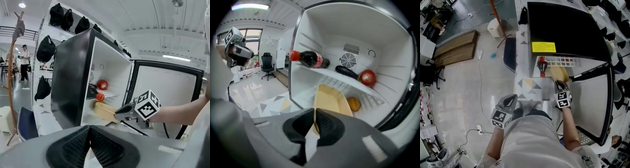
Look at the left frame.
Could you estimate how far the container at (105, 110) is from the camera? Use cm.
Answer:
Estimated at 37.4cm.
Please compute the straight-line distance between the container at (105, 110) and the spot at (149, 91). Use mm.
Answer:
approx 220mm
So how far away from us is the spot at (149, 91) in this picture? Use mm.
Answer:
Estimated at 284mm.
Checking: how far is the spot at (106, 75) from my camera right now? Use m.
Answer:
I'd estimate 0.654m.
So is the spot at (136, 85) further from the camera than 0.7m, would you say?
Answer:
no
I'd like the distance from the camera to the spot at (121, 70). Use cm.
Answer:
Depth: 57.8cm.
